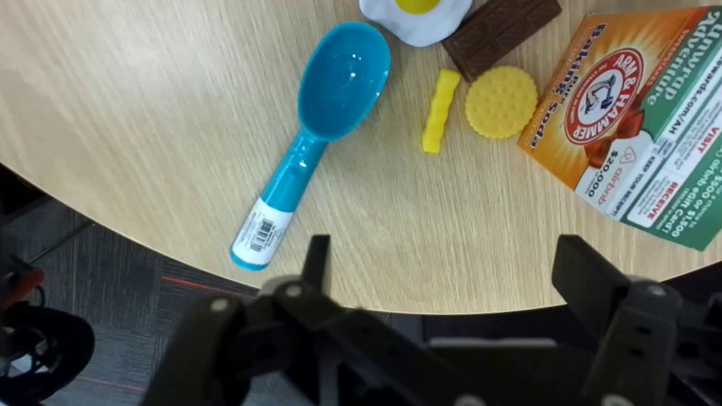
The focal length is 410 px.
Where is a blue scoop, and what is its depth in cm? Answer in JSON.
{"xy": [343, 78], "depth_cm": 25.3}
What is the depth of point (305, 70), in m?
0.247
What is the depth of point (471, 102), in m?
0.272
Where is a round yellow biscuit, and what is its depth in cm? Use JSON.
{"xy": [501, 102], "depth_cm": 27.2}
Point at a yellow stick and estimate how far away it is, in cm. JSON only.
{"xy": [440, 111], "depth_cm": 26.9}
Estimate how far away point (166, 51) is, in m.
0.259
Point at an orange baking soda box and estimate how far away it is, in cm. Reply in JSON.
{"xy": [620, 124], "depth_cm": 18.9}
